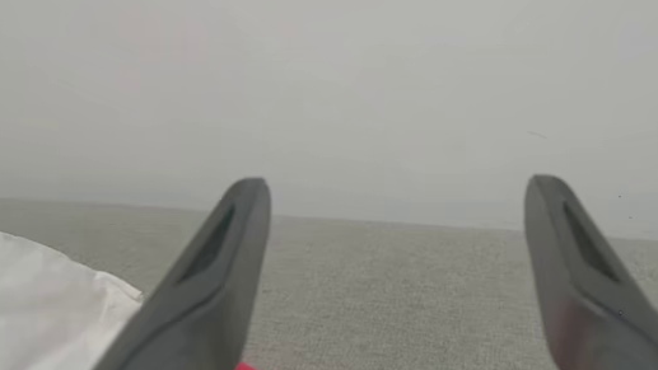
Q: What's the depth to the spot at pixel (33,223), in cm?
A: 55.0 centimeters
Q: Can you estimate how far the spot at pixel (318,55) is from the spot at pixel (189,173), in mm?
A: 203 millimeters
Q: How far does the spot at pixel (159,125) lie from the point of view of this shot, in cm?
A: 67.2 centimeters
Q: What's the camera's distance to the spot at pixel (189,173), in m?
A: 0.694 meters
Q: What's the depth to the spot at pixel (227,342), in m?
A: 0.091 meters
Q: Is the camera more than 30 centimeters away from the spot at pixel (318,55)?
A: yes
